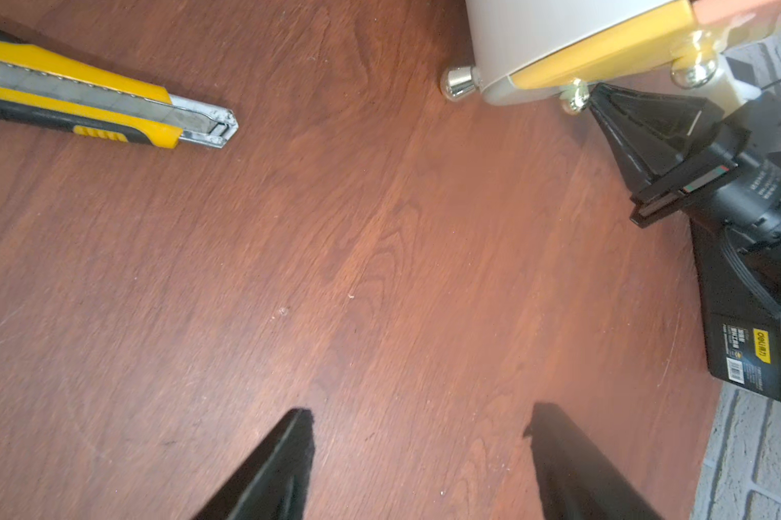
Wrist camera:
forward fingertip travel left to the yellow-and-black utility knife at (41, 98) ... 3.5 in
planar gripper move to the yellow-and-black utility knife at (41, 98) ... left: 6.4 in and up: 2.6 in
